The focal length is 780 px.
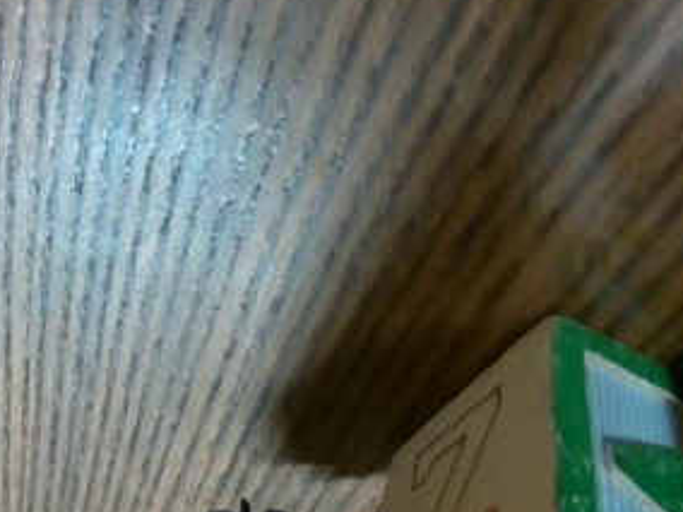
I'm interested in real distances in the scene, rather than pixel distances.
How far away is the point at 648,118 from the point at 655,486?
0.030 m

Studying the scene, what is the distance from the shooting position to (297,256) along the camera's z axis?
3.08 inches

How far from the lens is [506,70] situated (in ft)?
0.206

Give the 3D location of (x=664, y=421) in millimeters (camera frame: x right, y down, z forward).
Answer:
(29, 15, 74)

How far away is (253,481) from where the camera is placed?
0.345 ft

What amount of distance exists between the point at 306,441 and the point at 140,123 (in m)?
0.046

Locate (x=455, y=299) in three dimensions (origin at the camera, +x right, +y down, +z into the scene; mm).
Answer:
(11, 4, 78)

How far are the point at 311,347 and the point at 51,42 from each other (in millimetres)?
42

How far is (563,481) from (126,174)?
4.8 centimetres

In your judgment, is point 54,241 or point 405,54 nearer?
point 405,54

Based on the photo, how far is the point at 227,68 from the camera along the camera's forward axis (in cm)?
6.6

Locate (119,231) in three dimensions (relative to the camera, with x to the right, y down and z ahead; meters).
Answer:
(-0.023, -0.003, 0.080)

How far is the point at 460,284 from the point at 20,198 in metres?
0.046

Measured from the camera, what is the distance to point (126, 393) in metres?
0.098

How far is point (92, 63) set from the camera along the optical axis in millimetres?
68

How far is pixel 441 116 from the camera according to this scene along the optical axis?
0.066 metres

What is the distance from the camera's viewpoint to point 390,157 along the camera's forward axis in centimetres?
6.9

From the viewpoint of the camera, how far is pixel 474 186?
0.070m
